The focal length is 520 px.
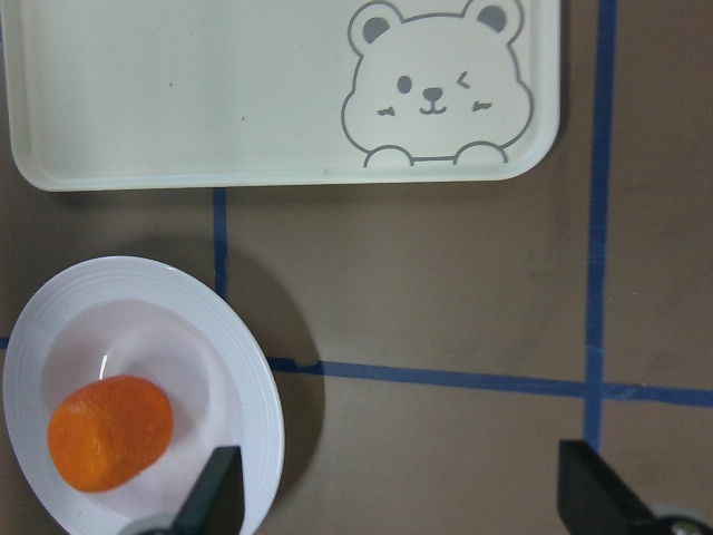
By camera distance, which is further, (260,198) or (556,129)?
(260,198)

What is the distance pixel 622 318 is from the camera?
0.990 feet

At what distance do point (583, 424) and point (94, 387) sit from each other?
0.311 meters

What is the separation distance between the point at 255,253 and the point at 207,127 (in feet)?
0.297

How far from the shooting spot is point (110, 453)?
12.66 inches

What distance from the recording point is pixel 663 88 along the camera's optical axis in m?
0.284

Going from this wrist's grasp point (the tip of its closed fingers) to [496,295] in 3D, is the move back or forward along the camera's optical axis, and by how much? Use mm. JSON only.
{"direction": "forward", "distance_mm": 158}

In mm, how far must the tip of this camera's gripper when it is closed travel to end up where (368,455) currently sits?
202

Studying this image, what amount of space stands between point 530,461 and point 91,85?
0.391 metres

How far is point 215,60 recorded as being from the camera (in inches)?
13.52

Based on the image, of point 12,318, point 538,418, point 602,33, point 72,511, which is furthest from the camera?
point 12,318

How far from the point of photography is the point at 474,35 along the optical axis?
30.3 cm

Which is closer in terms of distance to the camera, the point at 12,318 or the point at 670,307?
the point at 670,307

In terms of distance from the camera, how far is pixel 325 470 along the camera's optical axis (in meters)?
0.359

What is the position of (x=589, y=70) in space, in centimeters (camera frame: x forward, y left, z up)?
(29.2, -13.0, 11.1)

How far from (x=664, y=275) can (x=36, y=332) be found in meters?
0.414

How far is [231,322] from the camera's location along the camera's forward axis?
327mm

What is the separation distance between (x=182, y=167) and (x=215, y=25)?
96mm

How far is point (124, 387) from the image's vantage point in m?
0.347

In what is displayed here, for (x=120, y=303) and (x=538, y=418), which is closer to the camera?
(x=538, y=418)

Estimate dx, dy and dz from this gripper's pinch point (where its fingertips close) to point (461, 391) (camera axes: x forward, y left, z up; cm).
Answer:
(16.9, -5.4, -2.1)

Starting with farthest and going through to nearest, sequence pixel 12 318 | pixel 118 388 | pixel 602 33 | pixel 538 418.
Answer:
pixel 12 318
pixel 118 388
pixel 538 418
pixel 602 33

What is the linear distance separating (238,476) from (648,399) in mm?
259

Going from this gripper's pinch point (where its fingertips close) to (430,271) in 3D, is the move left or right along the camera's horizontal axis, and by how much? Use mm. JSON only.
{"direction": "right", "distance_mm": 33}

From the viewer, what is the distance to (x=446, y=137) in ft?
1.026

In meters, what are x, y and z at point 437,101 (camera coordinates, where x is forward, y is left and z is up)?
(0.312, -0.047, 0.100)

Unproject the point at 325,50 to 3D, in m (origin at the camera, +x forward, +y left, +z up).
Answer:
(0.325, 0.021, 0.136)
